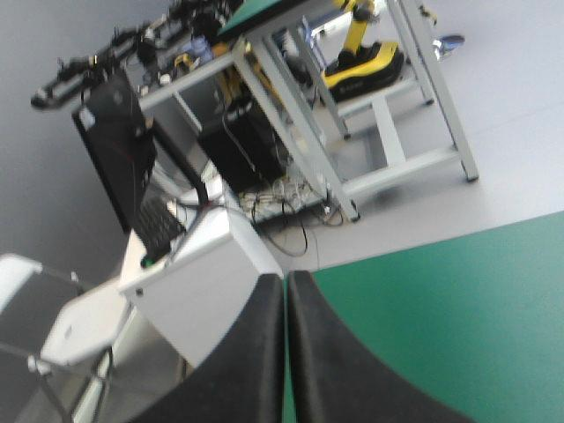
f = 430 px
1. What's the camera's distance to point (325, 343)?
8.0 centimetres.
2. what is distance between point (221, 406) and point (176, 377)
153.4 centimetres.
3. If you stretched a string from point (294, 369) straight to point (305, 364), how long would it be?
1.2 centimetres.
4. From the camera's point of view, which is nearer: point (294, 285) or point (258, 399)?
Point (258, 399).
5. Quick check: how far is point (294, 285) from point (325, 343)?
2.6 centimetres.
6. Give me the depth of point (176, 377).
144.1 centimetres.
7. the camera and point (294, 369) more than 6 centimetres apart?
Yes.
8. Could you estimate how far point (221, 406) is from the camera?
6.1 centimetres.
